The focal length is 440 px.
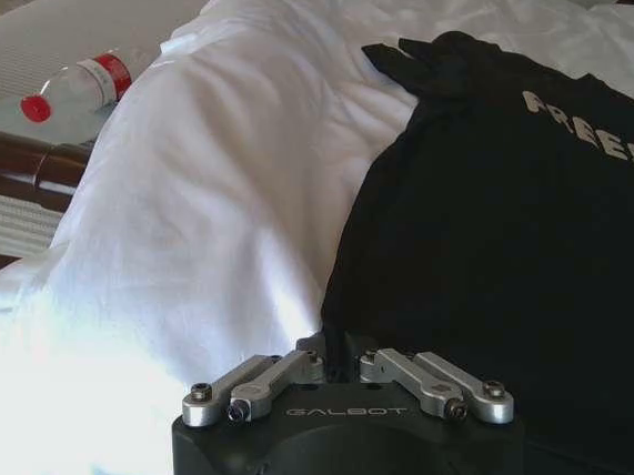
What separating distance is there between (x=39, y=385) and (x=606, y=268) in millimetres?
397

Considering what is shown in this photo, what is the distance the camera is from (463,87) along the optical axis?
0.502m

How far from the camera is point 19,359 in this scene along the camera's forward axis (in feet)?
0.604

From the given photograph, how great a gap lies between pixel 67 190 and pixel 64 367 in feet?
0.623

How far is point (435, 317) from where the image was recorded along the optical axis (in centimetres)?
28.0

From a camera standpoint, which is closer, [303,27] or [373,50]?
[303,27]

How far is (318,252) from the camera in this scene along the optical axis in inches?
10.79

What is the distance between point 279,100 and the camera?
0.349 metres

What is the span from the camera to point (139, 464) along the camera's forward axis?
184mm

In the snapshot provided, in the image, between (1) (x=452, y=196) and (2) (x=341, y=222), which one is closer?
(2) (x=341, y=222)

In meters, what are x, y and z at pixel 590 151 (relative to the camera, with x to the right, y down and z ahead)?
(0.315, -0.099, 0.507)

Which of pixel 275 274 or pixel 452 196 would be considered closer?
pixel 275 274

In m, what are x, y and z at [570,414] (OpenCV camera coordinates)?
(0.147, 0.103, 0.252)

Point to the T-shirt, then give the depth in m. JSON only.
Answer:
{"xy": [507, 252], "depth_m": 0.342}

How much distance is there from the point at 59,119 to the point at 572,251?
60.5cm

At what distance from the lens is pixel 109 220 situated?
22.0 cm

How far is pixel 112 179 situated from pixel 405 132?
0.881 feet

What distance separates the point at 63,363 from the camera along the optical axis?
18.4cm
